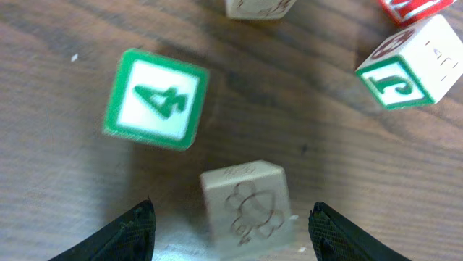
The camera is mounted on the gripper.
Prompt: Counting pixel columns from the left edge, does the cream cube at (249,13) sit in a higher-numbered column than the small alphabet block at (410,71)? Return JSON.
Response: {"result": "no"}

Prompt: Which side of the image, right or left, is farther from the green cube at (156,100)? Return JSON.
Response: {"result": "right"}

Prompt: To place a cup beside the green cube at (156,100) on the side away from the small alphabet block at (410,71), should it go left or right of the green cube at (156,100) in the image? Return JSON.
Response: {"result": "left"}

